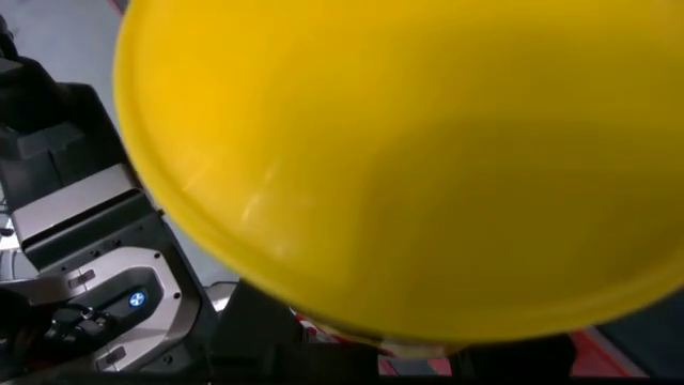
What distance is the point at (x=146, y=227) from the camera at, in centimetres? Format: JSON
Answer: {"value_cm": 45.8}
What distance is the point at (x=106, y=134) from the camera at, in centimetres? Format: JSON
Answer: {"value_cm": 50.4}
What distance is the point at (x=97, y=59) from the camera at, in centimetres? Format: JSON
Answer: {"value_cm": 171.3}
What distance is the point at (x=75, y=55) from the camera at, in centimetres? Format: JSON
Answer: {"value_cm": 173.9}
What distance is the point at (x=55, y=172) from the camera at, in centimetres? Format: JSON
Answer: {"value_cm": 46.5}
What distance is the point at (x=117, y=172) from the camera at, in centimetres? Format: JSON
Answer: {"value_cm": 46.9}
